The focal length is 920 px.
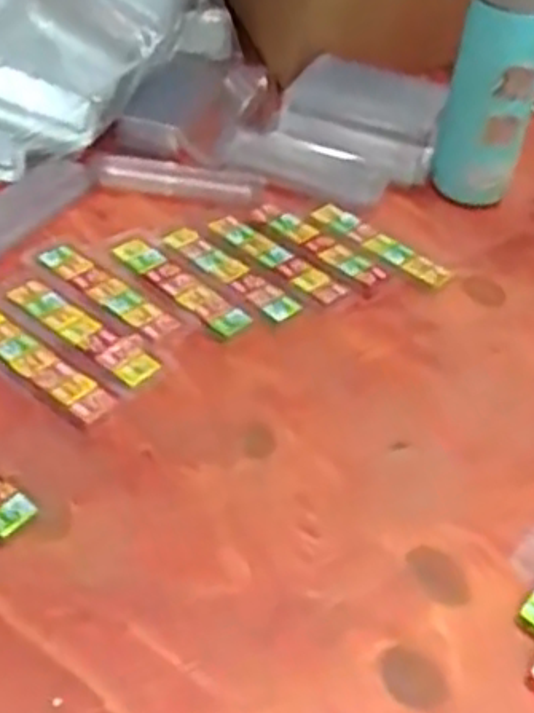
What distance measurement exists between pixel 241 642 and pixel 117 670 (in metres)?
0.060

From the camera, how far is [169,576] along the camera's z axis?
477 millimetres

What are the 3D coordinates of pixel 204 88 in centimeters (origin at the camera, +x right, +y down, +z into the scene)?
(-5.6, -24.1, 81.2)

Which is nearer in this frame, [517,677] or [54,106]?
[517,677]

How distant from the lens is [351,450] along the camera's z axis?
0.549 meters

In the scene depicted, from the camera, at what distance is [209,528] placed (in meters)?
0.498

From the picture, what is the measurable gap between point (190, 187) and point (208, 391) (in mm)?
233

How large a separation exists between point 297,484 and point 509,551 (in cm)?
11.6

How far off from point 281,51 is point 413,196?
23.2 cm

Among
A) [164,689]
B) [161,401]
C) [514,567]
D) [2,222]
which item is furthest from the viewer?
[2,222]

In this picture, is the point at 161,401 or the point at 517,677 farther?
the point at 161,401

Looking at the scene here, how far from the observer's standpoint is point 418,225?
742mm

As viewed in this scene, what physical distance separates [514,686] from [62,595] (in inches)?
8.51

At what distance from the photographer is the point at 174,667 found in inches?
17.28

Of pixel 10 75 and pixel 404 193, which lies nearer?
pixel 10 75

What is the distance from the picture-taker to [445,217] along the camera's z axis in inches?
29.60

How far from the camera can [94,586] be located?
18.30 inches

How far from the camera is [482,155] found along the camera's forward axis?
0.727 meters

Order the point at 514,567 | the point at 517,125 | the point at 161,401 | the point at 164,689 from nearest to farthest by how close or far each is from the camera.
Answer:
the point at 164,689, the point at 514,567, the point at 161,401, the point at 517,125

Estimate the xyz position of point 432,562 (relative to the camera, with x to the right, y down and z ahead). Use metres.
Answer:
(0.085, 0.105, 0.497)

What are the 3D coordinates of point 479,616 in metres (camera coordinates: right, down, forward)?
(0.103, 0.126, 0.474)

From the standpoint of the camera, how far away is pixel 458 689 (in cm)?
44.9

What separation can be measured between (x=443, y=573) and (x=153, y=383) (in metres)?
0.197
